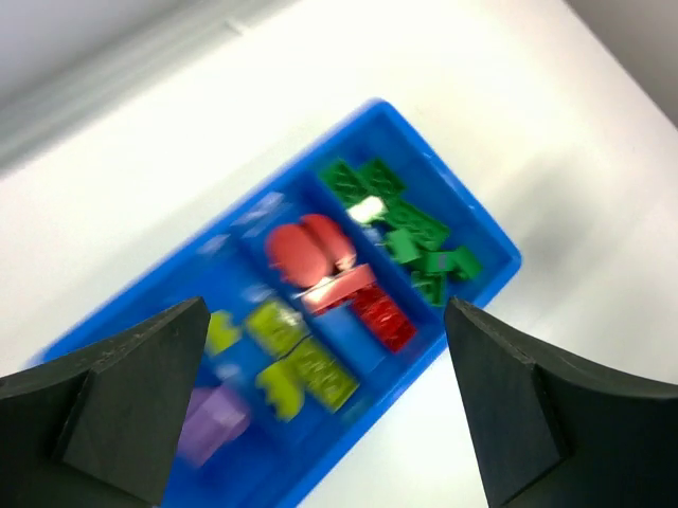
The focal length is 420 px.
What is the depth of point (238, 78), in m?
0.43
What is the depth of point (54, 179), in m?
0.37
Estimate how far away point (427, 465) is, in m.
0.40
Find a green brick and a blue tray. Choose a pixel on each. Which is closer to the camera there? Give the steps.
Green brick: at (429, 232), depth ≈ 40.6 cm
Blue tray: at (271, 466), depth ≈ 36.5 cm
Compare the depths: 36.5 < 40.6
Closer: blue tray
